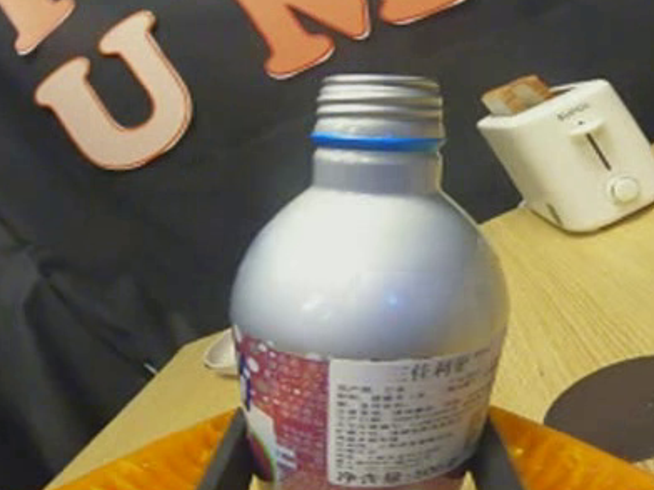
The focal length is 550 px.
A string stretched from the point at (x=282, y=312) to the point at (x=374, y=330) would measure 1.8 cm.
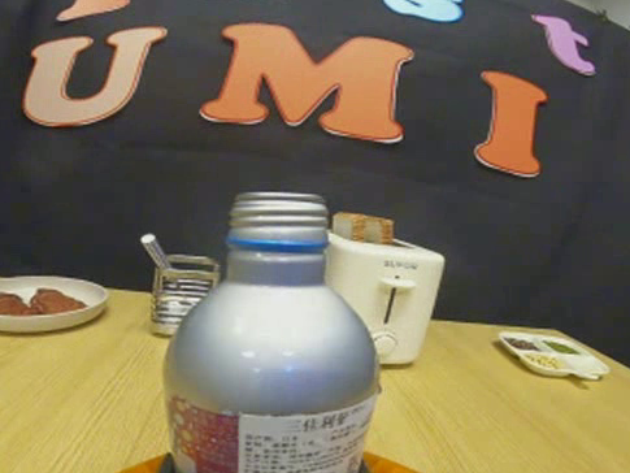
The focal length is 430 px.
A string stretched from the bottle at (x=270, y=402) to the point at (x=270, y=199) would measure 5.7 cm.
